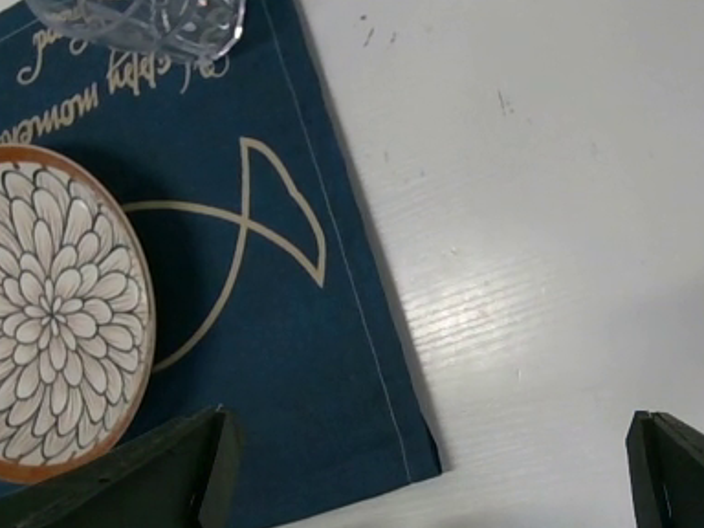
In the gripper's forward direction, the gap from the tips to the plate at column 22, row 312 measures 0.23m.
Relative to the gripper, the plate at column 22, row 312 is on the left.
